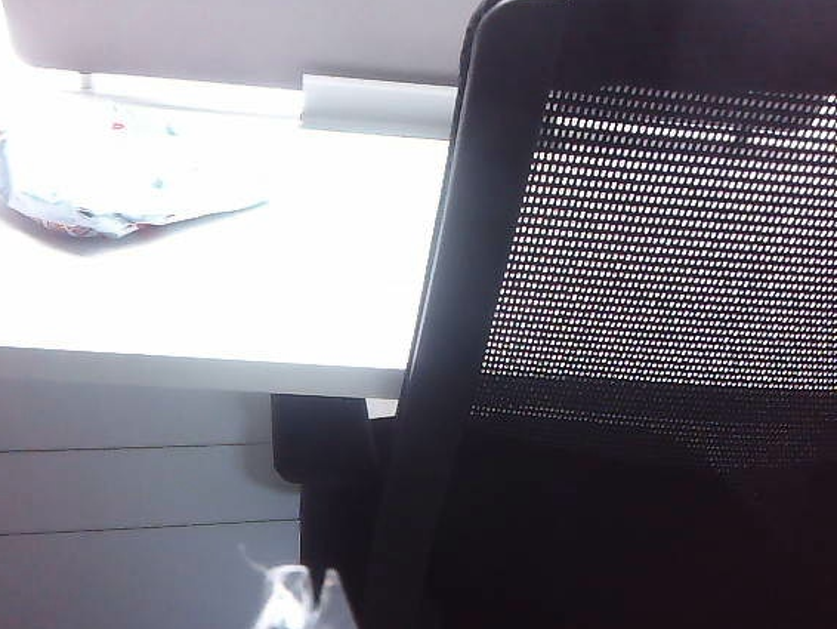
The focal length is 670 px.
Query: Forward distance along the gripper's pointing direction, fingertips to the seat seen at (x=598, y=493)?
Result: ~26.3 cm
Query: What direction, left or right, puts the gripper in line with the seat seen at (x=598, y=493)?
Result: Right
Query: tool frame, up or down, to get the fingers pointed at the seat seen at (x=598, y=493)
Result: Down
